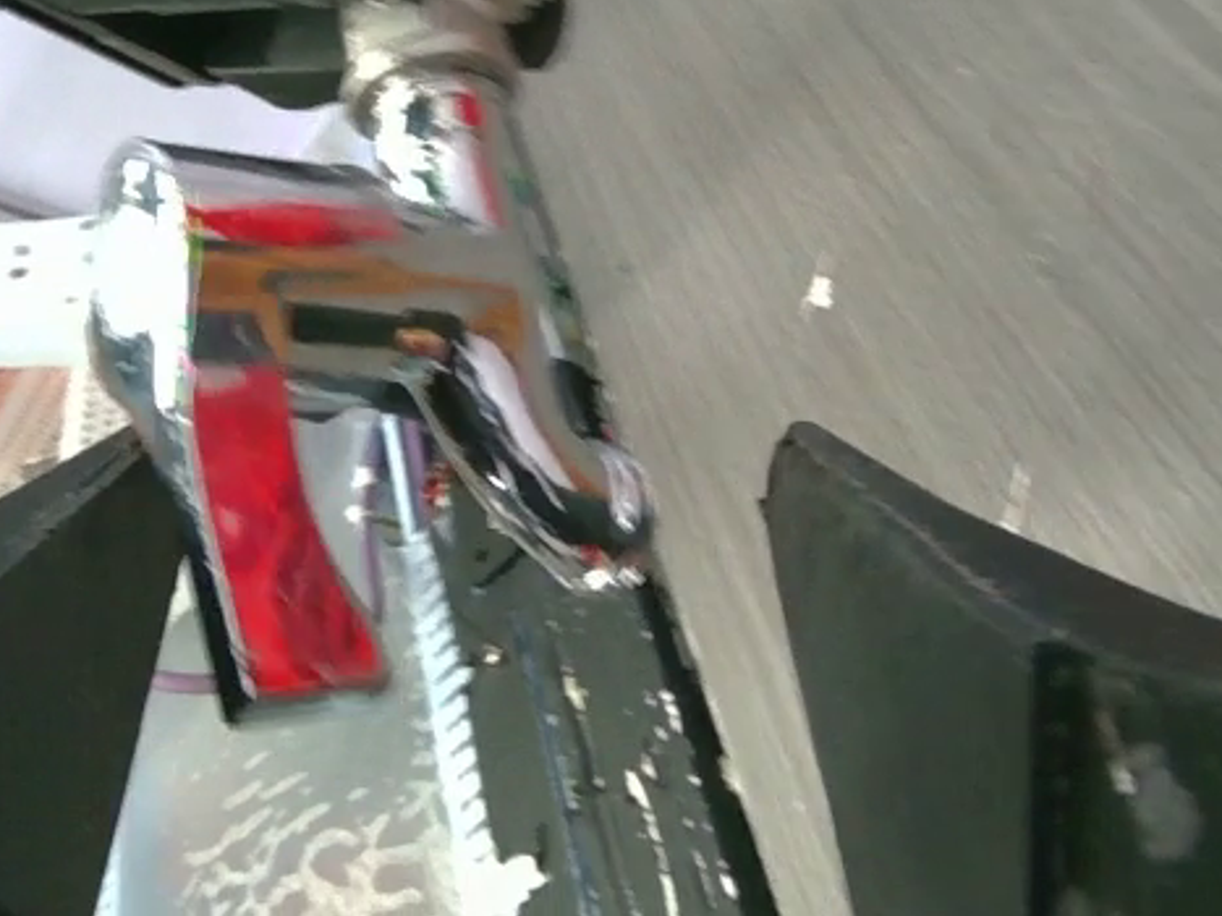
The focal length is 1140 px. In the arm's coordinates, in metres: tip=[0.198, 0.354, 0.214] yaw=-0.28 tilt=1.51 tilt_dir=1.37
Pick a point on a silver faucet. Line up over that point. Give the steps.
Silver faucet: pixel (357, 281)
Going straight down, the gripper lands at: (470, 444)
Gap right in the image ~ 0.017 m, ignoring height (the point only appears left of the landing spot because of the viewpoint)
Gap up in the image ~ 0.004 m
Image right, in the arm's axes = (cos(yaw), sin(yaw)) = (cos(-0.28), sin(-0.28)) = (0.961, -0.276)
Image up, in the arm's axes = (-sin(yaw), cos(yaw)) = (0.276, 0.961)
Move = gap right * image right + gap up * image up = 0.017 * (0.961, -0.276) + 0.004 * (0.276, 0.961) = (0.017, -0.001) m
Target = tip + move = (0.198, 0.354) + (0.017, -0.001) = (0.215, 0.353) m
Distance to move = sqrt(0.017**2 + (-0.001)**2) = 0.017 m
Lined up before the move (within 0.02 m)? 0.017 < 0.02, so yes
